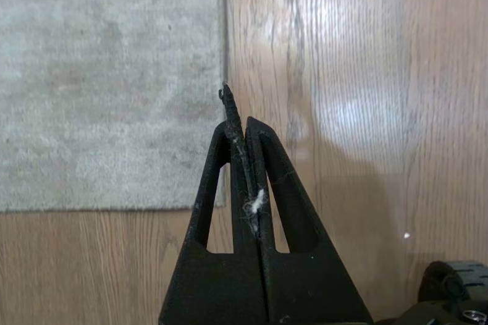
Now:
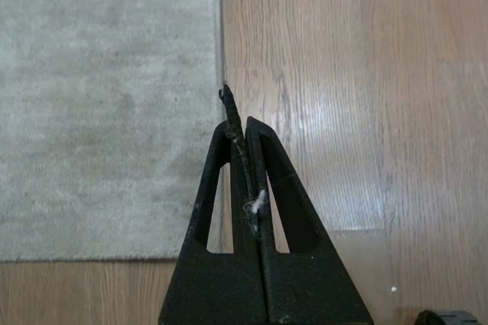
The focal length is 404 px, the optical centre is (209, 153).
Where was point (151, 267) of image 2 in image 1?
[149, 216]
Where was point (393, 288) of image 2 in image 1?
[406, 235]
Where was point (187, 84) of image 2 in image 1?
[182, 9]
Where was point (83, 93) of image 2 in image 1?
[60, 21]
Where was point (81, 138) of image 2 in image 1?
[63, 75]
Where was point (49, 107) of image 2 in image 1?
[22, 39]
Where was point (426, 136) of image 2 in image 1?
[460, 69]
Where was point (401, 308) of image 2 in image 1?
[413, 254]
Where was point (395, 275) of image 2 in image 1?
[409, 222]
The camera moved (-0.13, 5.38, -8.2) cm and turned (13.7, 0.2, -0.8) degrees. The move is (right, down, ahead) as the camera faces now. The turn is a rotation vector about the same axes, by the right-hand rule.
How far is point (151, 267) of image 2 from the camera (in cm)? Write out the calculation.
In image 1: (149, 216)
Lens distortion: small
Corrected for the turn = (149, 216) rotated by (-13.7, -0.2, 0.8) degrees = (142, 320)
Parallax in y = 320 - 267 = 53 px
Pixels from centre = 320 - 153 = 167 px
Depth = (focal length * move down - pixels from centre * move ahead) / parallax = (404 * 5.38 - 167 * (-8.2)) / 53 = (2173.52 - (-1369.4)) / 53 = 3542.92 / 53 = 66.8 cm
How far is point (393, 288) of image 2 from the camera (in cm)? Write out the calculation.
In image 1: (406, 235)
Lens distortion: small
Corrected for the turn = (406, 235) rotated by (-13.7, -0.2, 0.8) degrees = (419, 346)
Parallax in y = 346 - 288 = 58 px
Pixels from centre = 346 - 153 = 193 px
Depth = (focal length * move down - pixels from centre * move ahead) / parallax = (404 * 5.38 - 193 * (-8.2)) / 58 = (2173.52 - (-1582.6)) / 58 = 3756.12 / 58 = 64.8 cm
